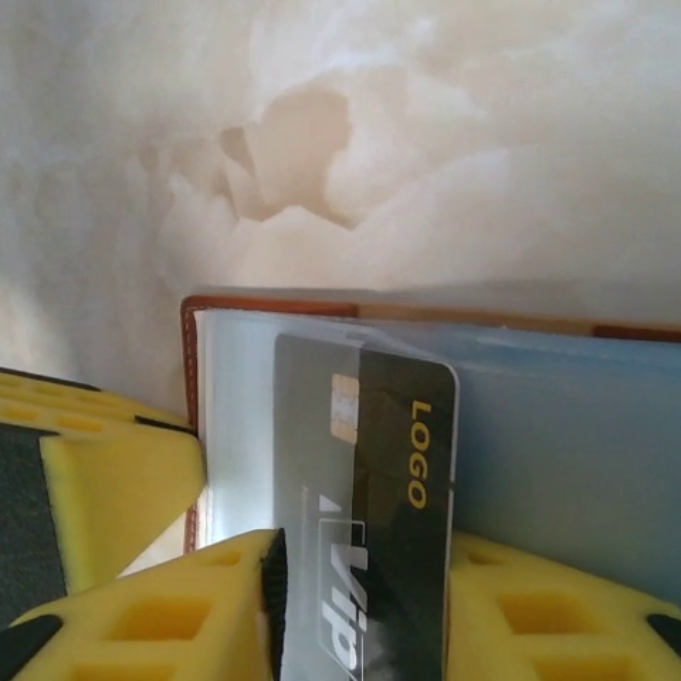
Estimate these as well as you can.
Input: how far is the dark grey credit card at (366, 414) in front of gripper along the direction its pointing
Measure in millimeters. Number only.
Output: 7
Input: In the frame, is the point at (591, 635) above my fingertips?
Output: no
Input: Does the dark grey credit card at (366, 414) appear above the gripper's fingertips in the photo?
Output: yes
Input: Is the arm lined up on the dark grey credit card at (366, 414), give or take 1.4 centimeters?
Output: no
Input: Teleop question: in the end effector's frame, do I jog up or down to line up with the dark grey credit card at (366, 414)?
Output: up
